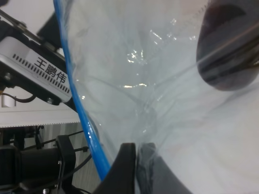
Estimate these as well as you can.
<question>How do point (10, 120) and point (217, 177) compare, which is closer to the camera?</question>
<answer>point (217, 177)</answer>
<question>What's the camera depth reading for point (47, 166)? Round it.</question>
<answer>~4 inches</answer>
<question>Determine the distance from point (204, 97) to point (217, 177). Round it.</question>
<answer>~3 inches</answer>
<question>Can you tell how far point (37, 11) is from the camera? Round it.</question>
<answer>~33 inches</answer>
<question>Could you estimate how far point (204, 97) is from the camera? Round it.</question>
<answer>~10 inches</answer>
<question>Taking depth into account, what's the distance between point (37, 11) and point (10, 120)? Round it.</question>
<answer>~37 inches</answer>
